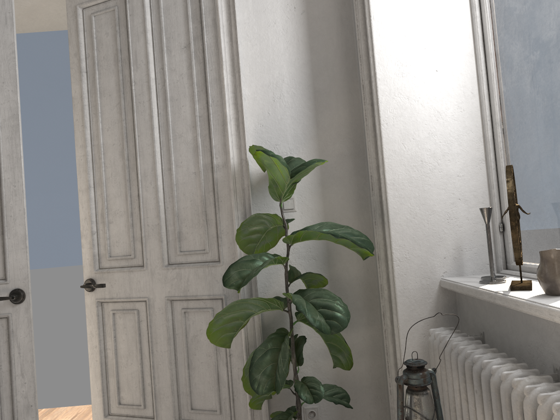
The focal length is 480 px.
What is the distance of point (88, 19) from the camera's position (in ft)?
9.62

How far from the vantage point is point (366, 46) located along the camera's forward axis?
2.27m

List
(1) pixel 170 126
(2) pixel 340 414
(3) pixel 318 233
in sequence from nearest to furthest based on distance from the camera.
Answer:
(3) pixel 318 233, (2) pixel 340 414, (1) pixel 170 126

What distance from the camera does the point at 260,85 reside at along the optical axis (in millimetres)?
2548

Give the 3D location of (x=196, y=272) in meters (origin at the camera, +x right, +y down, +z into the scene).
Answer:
(-0.45, 0.31, 2.61)

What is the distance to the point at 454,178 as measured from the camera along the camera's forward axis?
2171 millimetres

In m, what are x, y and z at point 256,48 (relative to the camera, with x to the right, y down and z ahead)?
(-0.13, -0.87, 2.56)

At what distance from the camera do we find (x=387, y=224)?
217 cm

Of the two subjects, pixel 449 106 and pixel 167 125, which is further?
pixel 167 125

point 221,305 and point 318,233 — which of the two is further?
point 221,305

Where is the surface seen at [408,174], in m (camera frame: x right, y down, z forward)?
(0.58, -0.18, 2.17)

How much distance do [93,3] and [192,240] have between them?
1.57m

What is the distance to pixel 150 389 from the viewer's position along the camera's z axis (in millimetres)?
2736

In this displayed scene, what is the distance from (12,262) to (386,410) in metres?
2.07

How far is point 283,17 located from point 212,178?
929 millimetres

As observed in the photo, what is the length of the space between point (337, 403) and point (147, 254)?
1324mm

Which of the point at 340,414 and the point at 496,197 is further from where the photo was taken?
the point at 340,414

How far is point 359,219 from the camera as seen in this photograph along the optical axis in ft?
8.28

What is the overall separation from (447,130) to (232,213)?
3.66 ft

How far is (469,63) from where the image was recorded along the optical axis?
2.20m

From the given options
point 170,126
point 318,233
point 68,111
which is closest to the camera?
point 318,233

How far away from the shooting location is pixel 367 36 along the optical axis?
7.43ft

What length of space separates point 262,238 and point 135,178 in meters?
0.92
